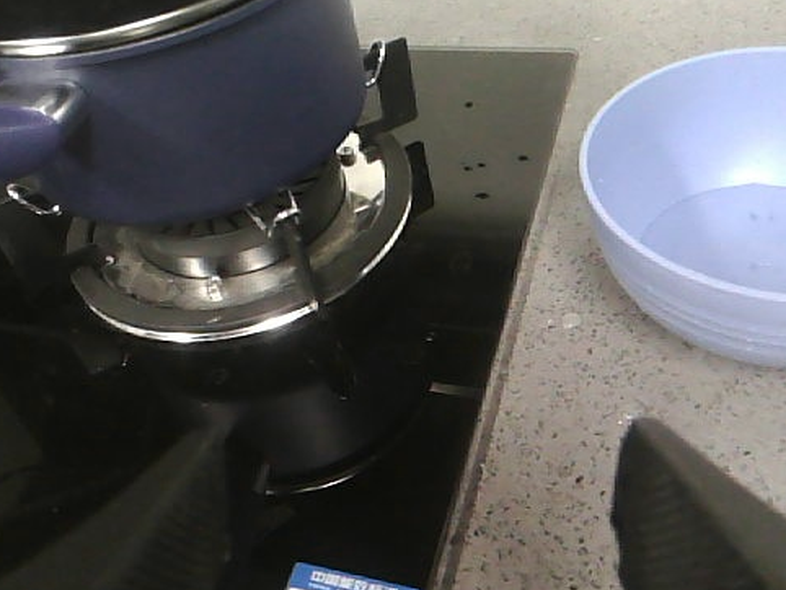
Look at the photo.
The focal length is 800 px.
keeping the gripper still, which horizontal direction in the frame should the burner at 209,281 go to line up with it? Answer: right
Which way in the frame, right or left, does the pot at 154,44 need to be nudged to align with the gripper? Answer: right
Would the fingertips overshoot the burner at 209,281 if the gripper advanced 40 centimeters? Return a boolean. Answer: true
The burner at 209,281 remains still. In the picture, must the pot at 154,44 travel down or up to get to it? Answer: down
